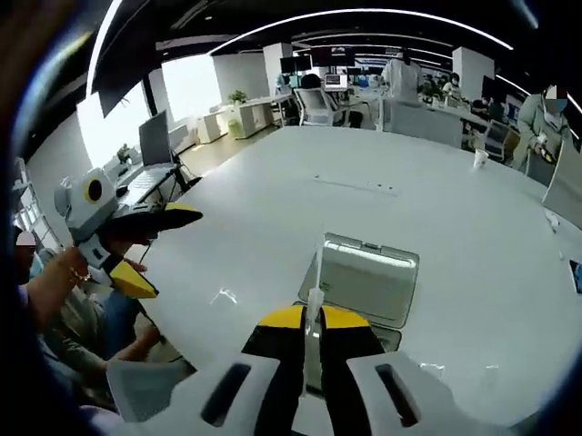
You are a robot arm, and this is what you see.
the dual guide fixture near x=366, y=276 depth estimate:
26.9 cm
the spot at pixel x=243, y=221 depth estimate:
48.8 cm
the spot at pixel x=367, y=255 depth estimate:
28.4 cm
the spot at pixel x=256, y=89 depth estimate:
474.2 cm
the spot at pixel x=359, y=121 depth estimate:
240.1 cm
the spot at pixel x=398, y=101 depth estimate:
126.2 cm
